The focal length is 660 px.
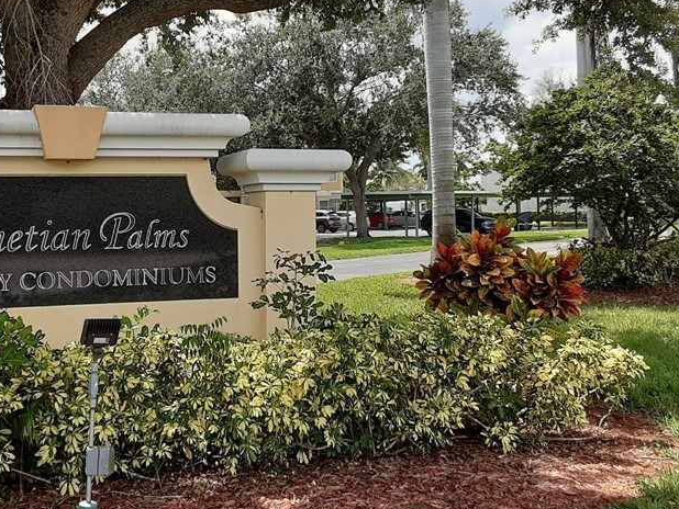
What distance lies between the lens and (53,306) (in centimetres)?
487

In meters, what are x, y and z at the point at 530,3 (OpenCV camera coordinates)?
(3.12, -4.18, 11.18)

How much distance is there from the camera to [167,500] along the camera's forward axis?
363cm

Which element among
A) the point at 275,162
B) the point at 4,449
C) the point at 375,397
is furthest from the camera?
the point at 275,162

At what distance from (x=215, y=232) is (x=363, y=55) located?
70.5 feet

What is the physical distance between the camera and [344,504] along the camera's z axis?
372 cm

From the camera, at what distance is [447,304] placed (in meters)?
6.25

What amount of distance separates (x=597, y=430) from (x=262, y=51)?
866 inches

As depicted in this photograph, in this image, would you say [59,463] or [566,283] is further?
[566,283]

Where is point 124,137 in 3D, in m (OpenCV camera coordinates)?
(-1.69, -0.92, 4.94)

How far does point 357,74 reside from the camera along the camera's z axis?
25.6 meters

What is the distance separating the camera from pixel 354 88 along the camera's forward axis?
2579 centimetres

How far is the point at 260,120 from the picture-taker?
79.9 feet

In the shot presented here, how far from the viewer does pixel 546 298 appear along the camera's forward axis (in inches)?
238

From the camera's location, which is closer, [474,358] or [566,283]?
[474,358]

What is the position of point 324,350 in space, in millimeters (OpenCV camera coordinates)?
(-113, 638, 4457)

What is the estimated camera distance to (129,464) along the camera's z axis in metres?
3.80

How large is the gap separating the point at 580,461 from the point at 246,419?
2.24 meters

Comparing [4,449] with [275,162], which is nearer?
[4,449]

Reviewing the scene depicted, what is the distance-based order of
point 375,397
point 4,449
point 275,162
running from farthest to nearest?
point 275,162 → point 375,397 → point 4,449

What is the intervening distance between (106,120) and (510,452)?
3726 mm

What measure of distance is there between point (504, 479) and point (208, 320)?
8.33ft

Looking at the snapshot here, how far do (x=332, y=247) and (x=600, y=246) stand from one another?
1457 cm
